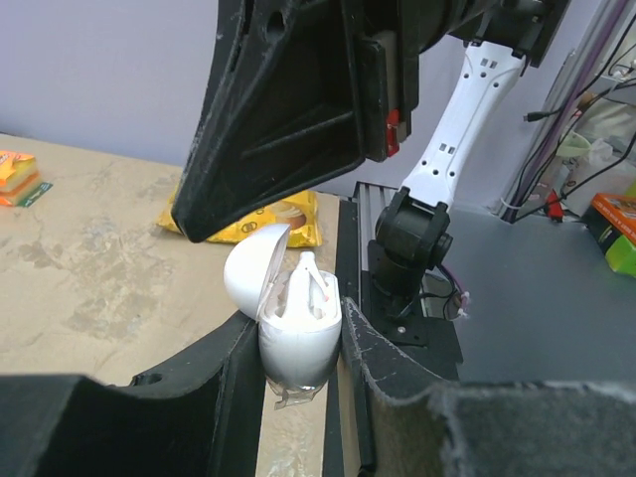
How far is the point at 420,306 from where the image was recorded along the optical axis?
0.53 meters

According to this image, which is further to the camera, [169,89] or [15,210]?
[169,89]

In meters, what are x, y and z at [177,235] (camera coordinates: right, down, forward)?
(-0.217, -0.010, 0.571)

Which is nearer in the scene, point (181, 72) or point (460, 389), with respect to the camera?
point (460, 389)

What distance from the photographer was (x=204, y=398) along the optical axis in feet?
0.20

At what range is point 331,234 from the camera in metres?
0.64

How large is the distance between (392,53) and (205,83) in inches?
24.60

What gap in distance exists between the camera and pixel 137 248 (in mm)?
533

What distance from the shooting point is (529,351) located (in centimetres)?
50.0

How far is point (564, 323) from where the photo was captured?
0.56m

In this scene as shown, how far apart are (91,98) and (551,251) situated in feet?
2.93

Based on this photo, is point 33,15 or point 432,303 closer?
point 432,303

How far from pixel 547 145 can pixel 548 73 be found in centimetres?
12.1

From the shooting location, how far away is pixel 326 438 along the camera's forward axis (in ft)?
1.23

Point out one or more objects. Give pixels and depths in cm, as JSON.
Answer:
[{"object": "white charging case", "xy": [299, 343], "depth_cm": 10.4}]

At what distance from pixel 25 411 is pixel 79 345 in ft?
1.48

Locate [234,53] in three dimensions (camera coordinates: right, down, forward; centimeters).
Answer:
(-3.2, -6.7, 13.7)

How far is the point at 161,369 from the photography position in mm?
79
